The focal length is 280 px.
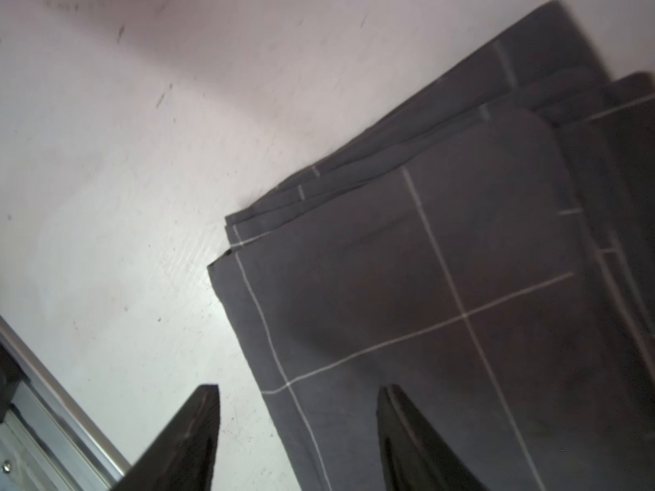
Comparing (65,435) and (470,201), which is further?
(65,435)

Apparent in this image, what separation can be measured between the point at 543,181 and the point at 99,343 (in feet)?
0.917

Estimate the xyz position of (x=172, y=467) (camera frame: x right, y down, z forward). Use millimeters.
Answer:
(-34, 45, 57)

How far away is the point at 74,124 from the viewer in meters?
0.186

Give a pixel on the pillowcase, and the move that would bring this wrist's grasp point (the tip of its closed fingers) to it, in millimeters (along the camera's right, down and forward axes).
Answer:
(455, 298), offset (68, -27, 42)

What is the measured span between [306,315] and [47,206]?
0.217m

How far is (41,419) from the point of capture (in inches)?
7.92

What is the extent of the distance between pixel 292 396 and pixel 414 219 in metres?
0.110

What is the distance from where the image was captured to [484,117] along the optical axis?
0.431ft

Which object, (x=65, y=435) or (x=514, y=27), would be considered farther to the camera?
(x=65, y=435)

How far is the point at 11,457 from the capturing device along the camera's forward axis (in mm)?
207

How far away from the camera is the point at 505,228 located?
12.8 centimetres

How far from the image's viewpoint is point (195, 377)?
0.172m

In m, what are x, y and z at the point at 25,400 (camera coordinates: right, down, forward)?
(-0.245, 0.118, 0.204)

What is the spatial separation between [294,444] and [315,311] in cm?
7.7

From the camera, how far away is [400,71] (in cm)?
14.3

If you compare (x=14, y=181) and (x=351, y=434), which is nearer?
(x=351, y=434)

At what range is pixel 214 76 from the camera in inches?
6.42
